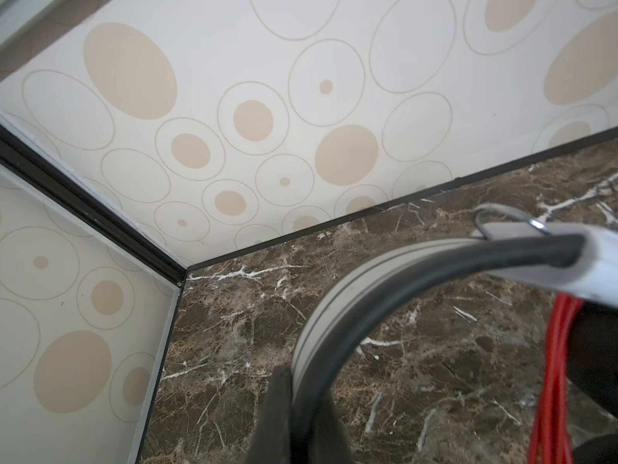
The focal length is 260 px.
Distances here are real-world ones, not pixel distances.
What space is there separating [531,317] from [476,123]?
10.50 inches

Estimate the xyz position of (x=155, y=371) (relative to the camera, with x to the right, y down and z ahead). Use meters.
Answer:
(-0.296, 0.249, 0.485)

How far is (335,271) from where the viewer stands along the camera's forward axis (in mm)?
426

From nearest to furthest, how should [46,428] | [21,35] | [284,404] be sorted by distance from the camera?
1. [284,404]
2. [21,35]
3. [46,428]

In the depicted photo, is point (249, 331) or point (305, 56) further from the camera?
point (249, 331)

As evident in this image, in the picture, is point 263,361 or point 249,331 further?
point 249,331

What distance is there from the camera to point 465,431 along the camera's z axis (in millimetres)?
267

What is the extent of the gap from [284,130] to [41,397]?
47.5cm

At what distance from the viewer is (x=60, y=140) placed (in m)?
0.364

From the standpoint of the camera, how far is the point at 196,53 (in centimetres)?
30.8

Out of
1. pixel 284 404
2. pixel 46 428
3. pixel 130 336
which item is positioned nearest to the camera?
pixel 284 404

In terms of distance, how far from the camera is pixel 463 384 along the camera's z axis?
0.288m

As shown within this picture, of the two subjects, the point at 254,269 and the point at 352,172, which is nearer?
the point at 352,172

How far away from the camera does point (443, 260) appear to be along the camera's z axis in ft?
0.222

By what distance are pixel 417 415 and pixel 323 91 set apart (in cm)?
38.3

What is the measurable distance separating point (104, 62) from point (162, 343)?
460 millimetres

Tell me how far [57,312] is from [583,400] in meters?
0.639

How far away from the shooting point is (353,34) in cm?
31.3

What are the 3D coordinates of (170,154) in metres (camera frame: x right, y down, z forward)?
(-0.218, -0.114, 0.397)

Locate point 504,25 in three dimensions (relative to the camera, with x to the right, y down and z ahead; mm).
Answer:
(233, -231, 322)

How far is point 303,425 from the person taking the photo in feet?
0.212

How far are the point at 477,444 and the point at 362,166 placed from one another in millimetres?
358

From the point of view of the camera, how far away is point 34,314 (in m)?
0.340
